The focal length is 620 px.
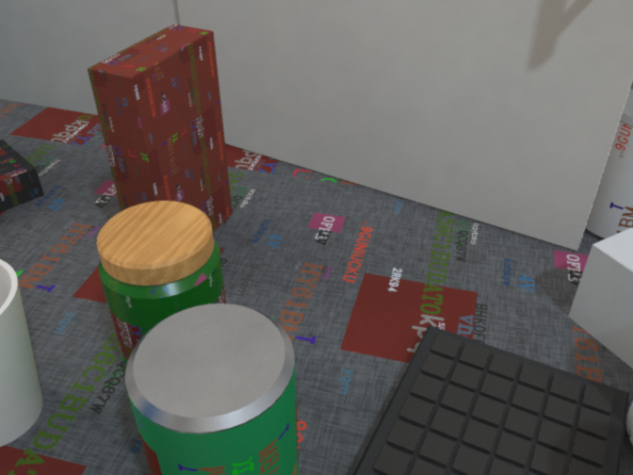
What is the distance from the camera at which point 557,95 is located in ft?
1.47

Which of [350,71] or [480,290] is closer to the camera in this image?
[480,290]

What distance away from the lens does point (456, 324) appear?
1.453 feet

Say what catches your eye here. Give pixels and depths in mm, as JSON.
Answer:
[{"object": "can", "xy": [216, 393], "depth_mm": 260}, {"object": "box", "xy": [165, 122], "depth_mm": 428}]

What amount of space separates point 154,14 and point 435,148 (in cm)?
30.6

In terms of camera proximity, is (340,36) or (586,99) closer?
(586,99)

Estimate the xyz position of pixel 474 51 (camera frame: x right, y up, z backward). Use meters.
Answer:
(0.117, 0.138, -0.461)

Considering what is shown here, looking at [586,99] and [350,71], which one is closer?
[586,99]

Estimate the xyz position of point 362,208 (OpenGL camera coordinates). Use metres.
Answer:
(0.041, 0.026, -0.558)

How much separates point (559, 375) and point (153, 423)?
0.25 m

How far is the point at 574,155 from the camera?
0.46m

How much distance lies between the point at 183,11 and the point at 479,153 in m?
0.30

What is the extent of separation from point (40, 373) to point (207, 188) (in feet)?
0.60

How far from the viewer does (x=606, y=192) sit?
1.628ft

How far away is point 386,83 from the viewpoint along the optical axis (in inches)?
20.20

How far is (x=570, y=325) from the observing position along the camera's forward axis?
1.449ft

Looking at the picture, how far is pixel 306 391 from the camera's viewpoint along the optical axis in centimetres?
39.7

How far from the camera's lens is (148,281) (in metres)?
0.33
